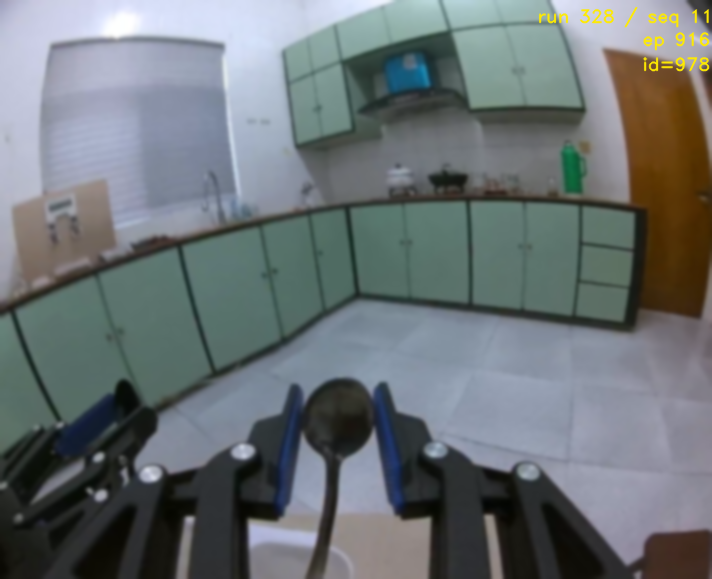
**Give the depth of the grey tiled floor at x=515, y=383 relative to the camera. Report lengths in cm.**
Maybe 118cm.

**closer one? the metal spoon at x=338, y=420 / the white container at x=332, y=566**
It looks like the metal spoon is nearer.

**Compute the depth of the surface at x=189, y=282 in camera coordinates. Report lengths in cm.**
That's 132cm.

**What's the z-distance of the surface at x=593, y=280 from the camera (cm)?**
About 144cm from the camera.

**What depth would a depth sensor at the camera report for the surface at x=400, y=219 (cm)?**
The surface at x=400, y=219 sits about 209cm away.

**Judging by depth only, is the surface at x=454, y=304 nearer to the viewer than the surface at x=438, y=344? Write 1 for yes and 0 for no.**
0

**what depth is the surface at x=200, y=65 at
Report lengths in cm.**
Estimated at 162cm.

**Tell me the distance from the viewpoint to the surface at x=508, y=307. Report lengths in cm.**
Looks like 184cm.

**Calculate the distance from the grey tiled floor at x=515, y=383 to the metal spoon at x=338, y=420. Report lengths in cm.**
~133cm

